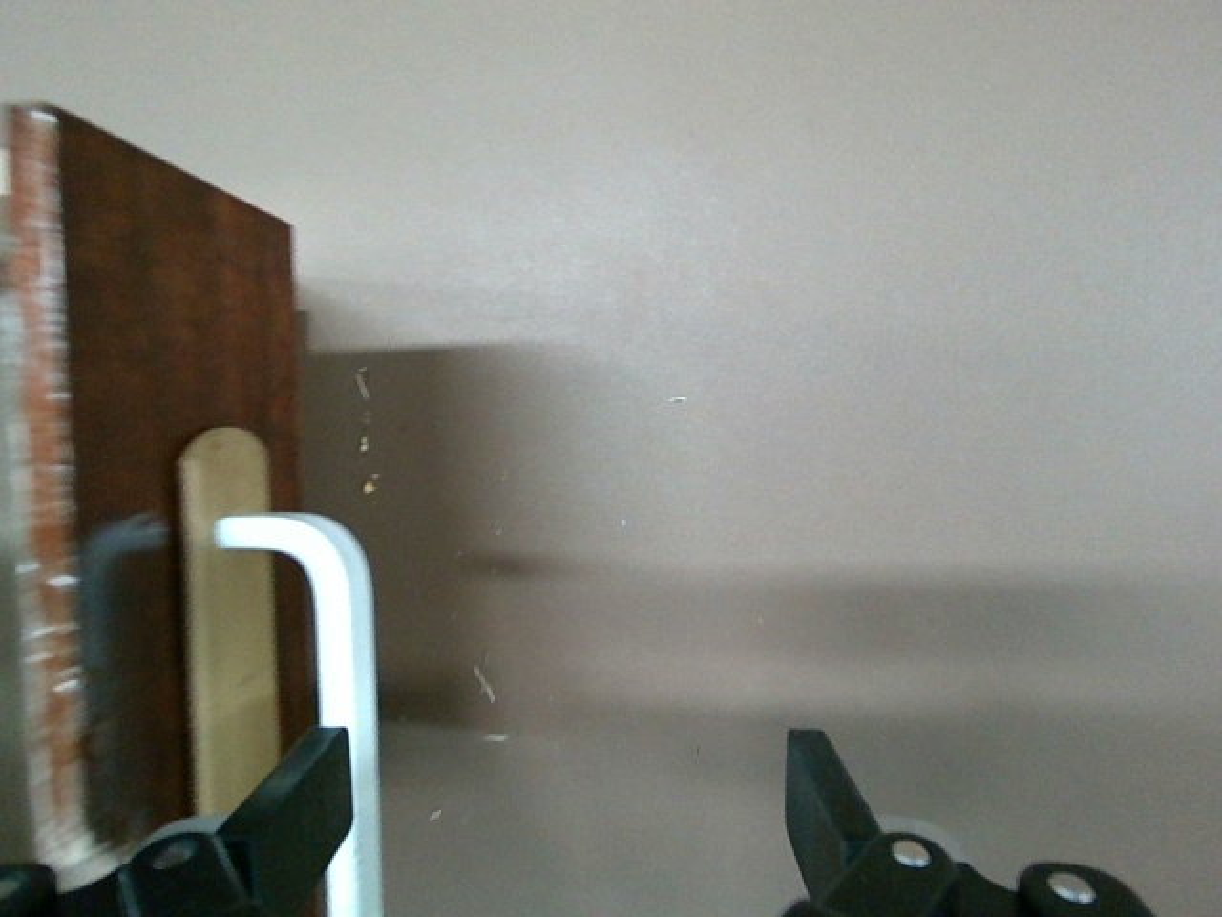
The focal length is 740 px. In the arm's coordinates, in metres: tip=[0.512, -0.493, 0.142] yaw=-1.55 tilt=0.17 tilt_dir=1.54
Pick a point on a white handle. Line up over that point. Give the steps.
White handle: at (312, 539)
Going straight down, the gripper lands at: (651, 587)
Error right in the image ≈ -0.065 m
Error up in the image ≈ 0.044 m
Image right, in the arm's axes = (cos(yaw), sin(yaw)) = (cos(-1.55), sin(-1.55)) = (0.021, -1.000)
Image up, in the arm's axes = (-sin(yaw), cos(yaw)) = (1.000, 0.021)
Move = error right × image right + error up × image up = -0.065 × (0.021, -1.000) + 0.044 × (1.000, 0.021) = (0.043, 0.066) m
Goal = tip + move = (0.512, -0.493) + (0.043, 0.066) = (0.555, -0.427) m
Length of the move = √(0.043² + 0.066²) = 0.079 m
Lined up before the move (within 0.02 m)? 0.079 ≥ 0.02, so no
